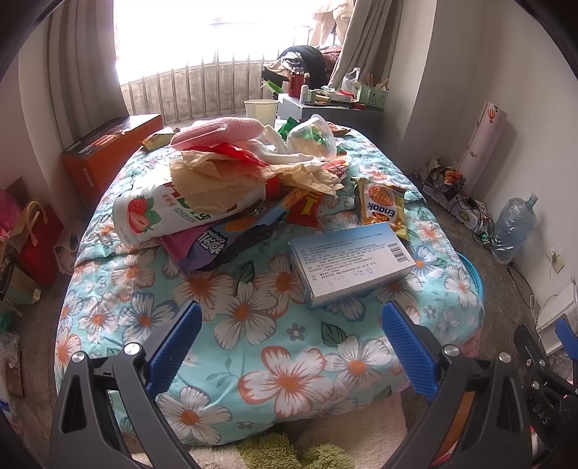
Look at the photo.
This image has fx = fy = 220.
(1) Give the 3D distance separating the light blue box at (x=350, y=267) and the flowered bed at (x=253, y=346). Answer in cm. Use a full sentence.
Solution: The straight-line distance between the light blue box at (x=350, y=267) and the flowered bed at (x=253, y=346) is 12.0 cm.
(2) What is the range offset of the yellow Enaak packet at (x=382, y=209) behind the white strawberry bag at (x=170, y=213)? Answer in cm. Use a full sentence.
Solution: The distance from the camera to the yellow Enaak packet at (x=382, y=209) exceeds that to the white strawberry bag at (x=170, y=213) by 9.4 cm.
(3) What's the z-distance of the flowered bed at (x=253, y=346) from the camera? Answer in cm. Use a full sentence.
Solution: The flowered bed at (x=253, y=346) appears at a camera distance of 18.4 cm.
(4) is the light blue box at (x=350, y=267) further away than 50 cm from cam
Yes or no?
Solution: no
